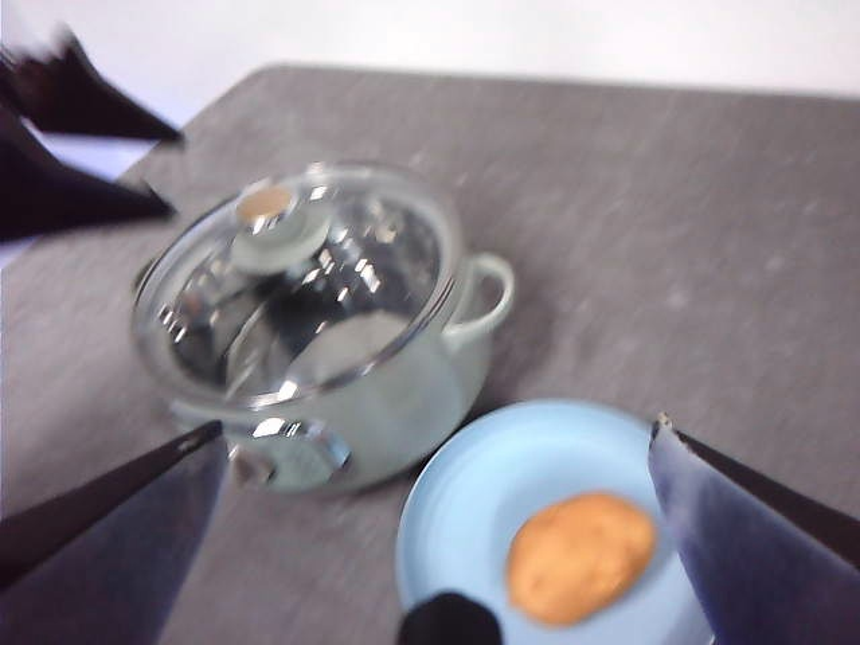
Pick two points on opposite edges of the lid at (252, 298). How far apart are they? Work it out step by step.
Physical span: about 23.5 cm
Edge pixels: (136, 337), (458, 230)
Apparent span = sqrt((458 - 136)^2 + (337 - 230)^2) = 339 px
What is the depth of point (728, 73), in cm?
67.8
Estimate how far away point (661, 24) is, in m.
0.673
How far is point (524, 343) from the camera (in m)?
0.516
